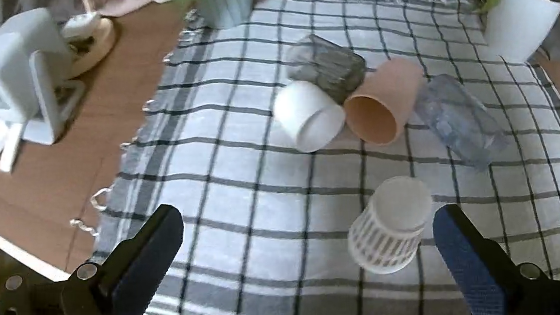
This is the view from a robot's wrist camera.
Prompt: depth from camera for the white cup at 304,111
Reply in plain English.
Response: The white cup at 304,111 sits about 32.7 cm away.

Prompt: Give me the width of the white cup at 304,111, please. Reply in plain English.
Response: Maybe 8.6 cm.

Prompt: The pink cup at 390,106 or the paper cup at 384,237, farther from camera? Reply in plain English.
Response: the pink cup

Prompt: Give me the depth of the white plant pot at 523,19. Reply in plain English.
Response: Close to 41.0 cm.

